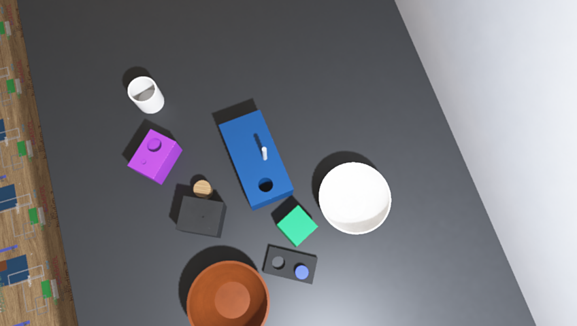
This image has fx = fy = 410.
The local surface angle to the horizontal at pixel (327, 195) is 48 degrees.
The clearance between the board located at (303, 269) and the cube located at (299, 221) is 1.0 centimetres.
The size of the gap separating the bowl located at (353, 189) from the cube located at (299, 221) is 2.2 centimetres.
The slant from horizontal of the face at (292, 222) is 0 degrees.
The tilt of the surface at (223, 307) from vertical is 90 degrees.
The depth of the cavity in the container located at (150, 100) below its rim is 5.6 centimetres.
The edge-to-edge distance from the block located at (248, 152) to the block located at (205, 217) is 4.7 centimetres.
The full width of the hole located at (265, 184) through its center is 3.0 centimetres.
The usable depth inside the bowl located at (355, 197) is 6.1 centimetres.
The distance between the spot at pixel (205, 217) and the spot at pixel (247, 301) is 19.2 centimetres.
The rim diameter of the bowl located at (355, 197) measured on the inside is 14.1 centimetres.
